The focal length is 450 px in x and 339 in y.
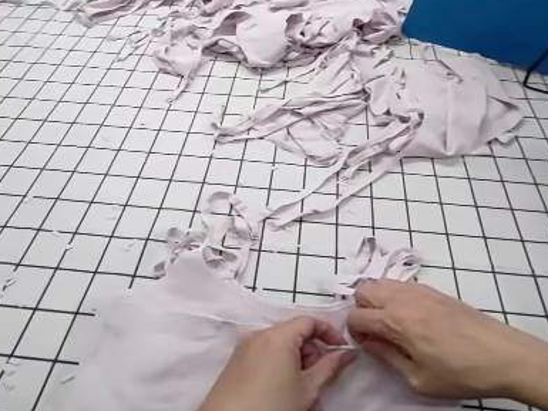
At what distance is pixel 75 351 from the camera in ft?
1.330

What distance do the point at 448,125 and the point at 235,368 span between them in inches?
16.43

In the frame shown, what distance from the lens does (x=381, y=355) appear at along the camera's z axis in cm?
37.2

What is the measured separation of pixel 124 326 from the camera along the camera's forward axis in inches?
16.15

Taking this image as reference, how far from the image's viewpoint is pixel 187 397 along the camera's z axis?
1.255ft

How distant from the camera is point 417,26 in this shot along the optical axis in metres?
0.653

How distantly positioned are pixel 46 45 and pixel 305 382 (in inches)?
27.24

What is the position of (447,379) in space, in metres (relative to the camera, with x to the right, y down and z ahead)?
(0.109, 0.142, 0.323)

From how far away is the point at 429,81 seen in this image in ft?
1.855

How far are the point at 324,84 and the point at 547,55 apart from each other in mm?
342

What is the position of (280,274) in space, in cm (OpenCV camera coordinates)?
(0.5, 8.4, 45.8)

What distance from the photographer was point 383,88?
0.592 meters

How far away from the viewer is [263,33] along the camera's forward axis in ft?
1.971

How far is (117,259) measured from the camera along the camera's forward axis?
17.92 inches

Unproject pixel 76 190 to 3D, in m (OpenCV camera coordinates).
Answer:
(-0.222, -0.024, 0.497)
